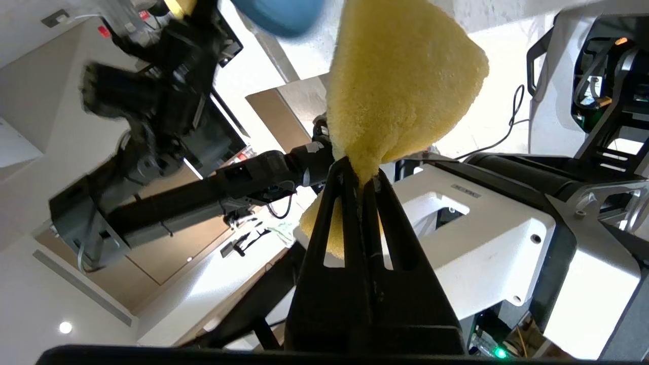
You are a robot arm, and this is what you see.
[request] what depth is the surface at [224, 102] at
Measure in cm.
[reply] 144 centimetres
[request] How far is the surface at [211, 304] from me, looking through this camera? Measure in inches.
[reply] 151 inches
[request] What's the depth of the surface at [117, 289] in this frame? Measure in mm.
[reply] 3716 millimetres
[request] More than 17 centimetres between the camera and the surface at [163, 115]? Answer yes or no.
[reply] yes
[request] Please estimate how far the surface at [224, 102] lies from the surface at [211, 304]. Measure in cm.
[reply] 312 centimetres
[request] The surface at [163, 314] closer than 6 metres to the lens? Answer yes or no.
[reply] yes
